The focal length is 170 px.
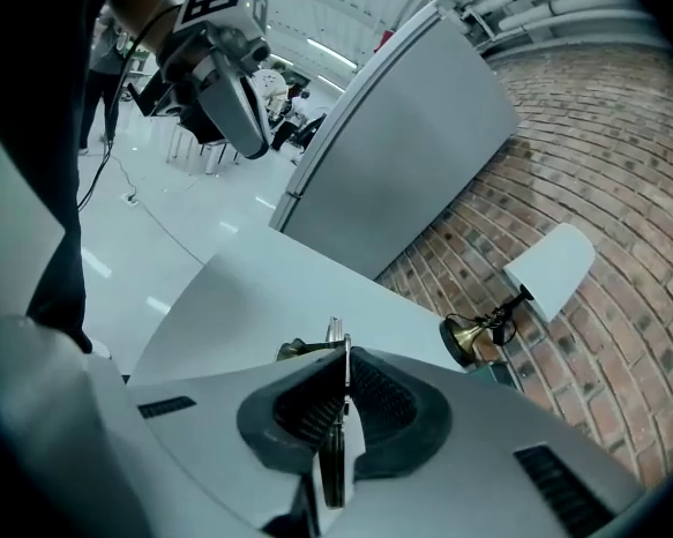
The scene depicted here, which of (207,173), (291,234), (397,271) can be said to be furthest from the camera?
(207,173)

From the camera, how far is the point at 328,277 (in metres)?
0.279

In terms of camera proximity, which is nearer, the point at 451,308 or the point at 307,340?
the point at 307,340

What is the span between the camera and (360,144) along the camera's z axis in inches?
18.62

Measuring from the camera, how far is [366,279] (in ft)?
1.117

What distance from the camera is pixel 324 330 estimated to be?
0.206 metres

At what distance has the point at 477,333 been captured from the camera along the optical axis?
0.326 meters

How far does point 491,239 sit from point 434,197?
26.0cm

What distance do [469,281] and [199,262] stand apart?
1.316m

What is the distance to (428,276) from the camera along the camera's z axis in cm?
64.4

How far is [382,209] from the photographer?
2.027 feet

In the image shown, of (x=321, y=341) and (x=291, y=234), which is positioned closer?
(x=321, y=341)

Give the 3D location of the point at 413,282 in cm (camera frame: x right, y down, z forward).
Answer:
(33.2, 5.9, 70.5)

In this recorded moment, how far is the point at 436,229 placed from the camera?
2.285 ft

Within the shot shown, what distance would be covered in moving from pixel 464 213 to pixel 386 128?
45.3 cm

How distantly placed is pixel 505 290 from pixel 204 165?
8.795 feet

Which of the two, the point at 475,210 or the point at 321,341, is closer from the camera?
the point at 321,341

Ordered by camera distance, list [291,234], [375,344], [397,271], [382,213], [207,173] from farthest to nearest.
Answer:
[207,173] → [397,271] → [291,234] → [382,213] → [375,344]

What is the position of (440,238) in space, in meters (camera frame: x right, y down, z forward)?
(0.442, -0.128, 0.661)

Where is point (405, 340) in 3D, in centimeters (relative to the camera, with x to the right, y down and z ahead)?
(11.9, 12.5, 27.8)

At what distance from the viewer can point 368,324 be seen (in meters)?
0.256

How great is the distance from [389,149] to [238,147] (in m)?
0.515

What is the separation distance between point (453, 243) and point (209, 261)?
2.414 ft
